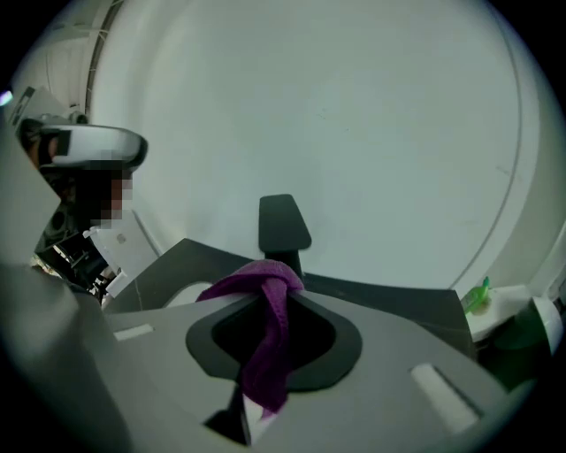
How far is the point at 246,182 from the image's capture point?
21.6 centimetres

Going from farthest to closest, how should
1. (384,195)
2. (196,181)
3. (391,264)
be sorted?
(196,181) > (391,264) > (384,195)

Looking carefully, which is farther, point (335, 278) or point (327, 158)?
point (335, 278)

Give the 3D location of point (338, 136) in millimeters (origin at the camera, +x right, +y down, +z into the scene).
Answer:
(66, -106, 138)

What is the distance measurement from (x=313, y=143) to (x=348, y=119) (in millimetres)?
52

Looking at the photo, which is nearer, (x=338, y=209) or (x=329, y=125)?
(x=329, y=125)

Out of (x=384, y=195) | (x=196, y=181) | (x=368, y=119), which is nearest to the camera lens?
(x=368, y=119)

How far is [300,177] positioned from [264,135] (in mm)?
78

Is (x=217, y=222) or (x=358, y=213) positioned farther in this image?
(x=217, y=222)

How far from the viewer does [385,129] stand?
11.3cm

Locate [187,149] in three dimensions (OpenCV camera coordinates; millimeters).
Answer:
(-195, -152, 219)

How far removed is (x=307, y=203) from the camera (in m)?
0.198

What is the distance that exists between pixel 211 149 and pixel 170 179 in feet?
0.610

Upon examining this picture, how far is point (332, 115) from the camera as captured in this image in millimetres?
126

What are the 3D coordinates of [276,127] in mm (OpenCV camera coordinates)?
(-9, -129, 156)

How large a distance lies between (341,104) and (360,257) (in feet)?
0.743

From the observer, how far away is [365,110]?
10.9cm

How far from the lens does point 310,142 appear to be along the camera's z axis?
0.153m

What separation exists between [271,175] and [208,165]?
0.440 ft

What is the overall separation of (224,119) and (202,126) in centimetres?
5.5

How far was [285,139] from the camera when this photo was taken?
16.1 cm

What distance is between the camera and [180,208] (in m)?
0.317

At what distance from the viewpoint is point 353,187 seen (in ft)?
0.535
